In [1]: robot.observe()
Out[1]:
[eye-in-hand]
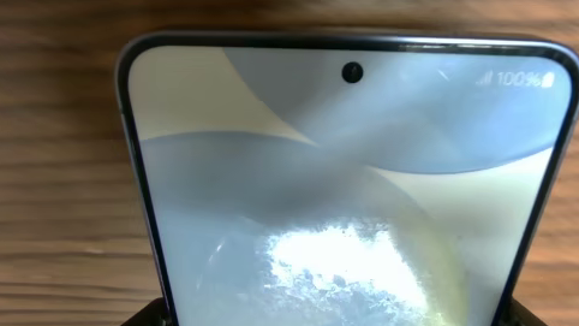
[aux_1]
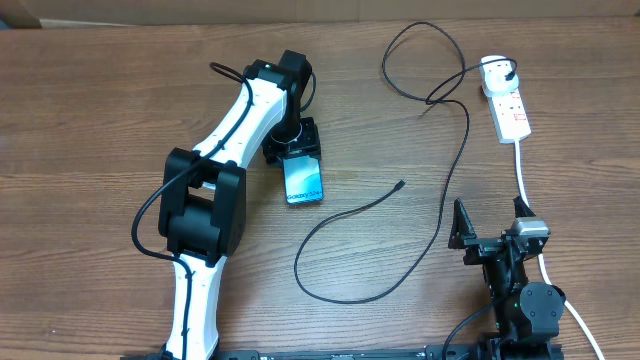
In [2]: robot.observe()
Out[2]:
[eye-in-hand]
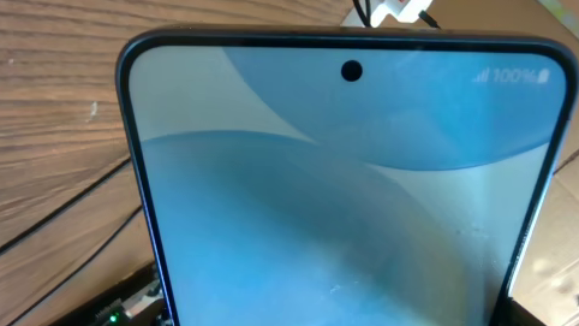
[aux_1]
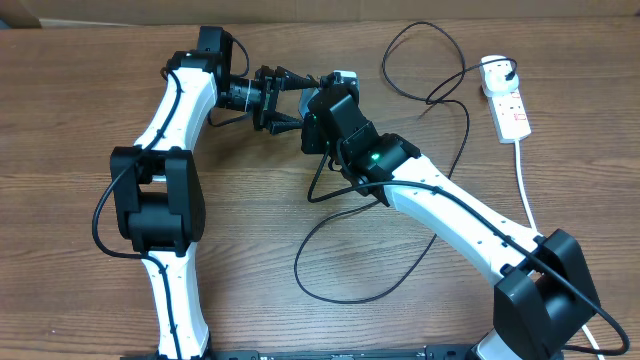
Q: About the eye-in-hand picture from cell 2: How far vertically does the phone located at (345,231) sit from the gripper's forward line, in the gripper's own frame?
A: Up: 3.1 cm.
